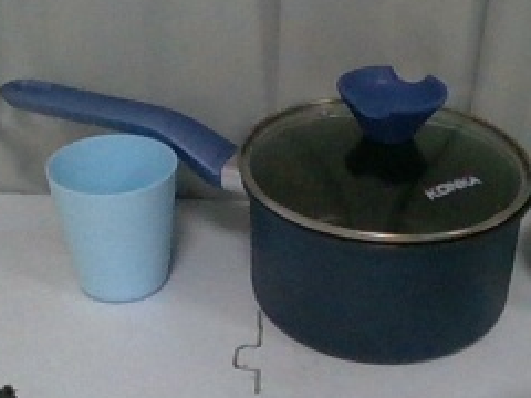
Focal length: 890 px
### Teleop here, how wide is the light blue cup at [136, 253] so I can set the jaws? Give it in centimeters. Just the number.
6.4

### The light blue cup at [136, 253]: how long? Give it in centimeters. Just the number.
10.3

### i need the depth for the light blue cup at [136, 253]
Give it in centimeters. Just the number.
52.5

